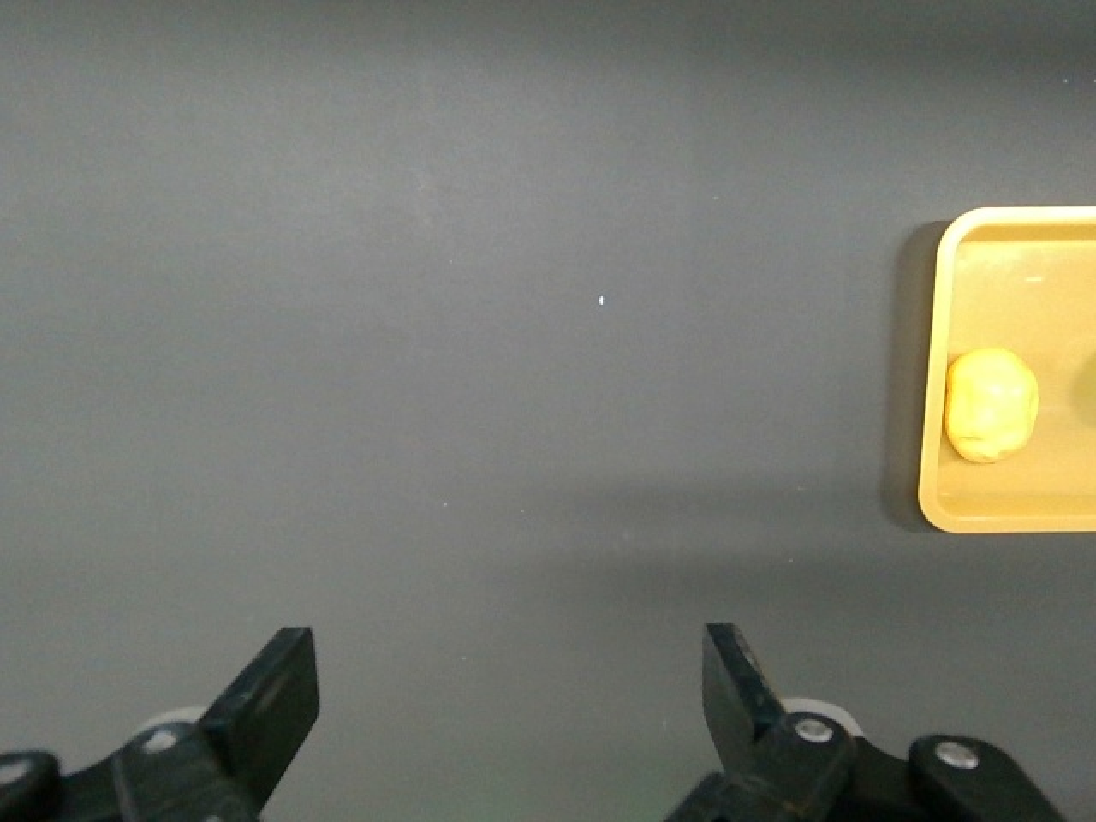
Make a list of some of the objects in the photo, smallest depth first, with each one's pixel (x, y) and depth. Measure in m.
yellow lemon: [992, 406], 0.514 m
yellow plastic tray: [1023, 279], 0.545 m

